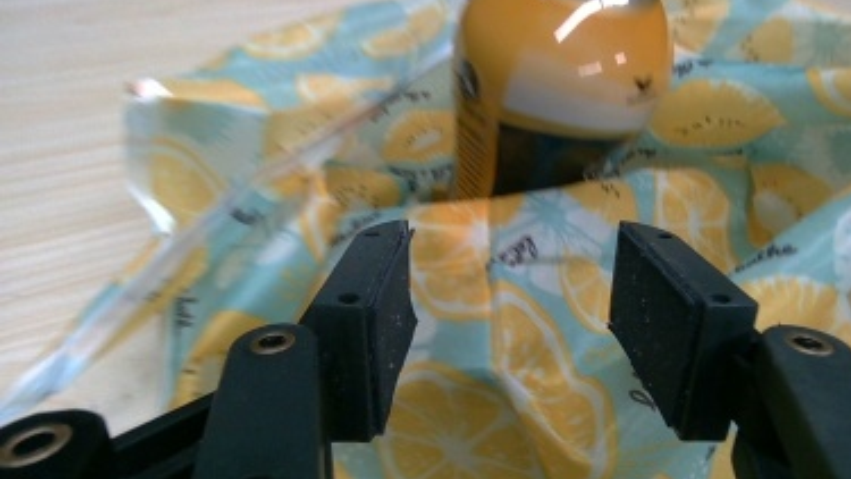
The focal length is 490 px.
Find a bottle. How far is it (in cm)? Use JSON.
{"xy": [563, 51], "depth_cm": 11.4}
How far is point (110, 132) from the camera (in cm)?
24.9
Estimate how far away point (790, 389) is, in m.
0.06
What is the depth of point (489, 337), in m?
0.12
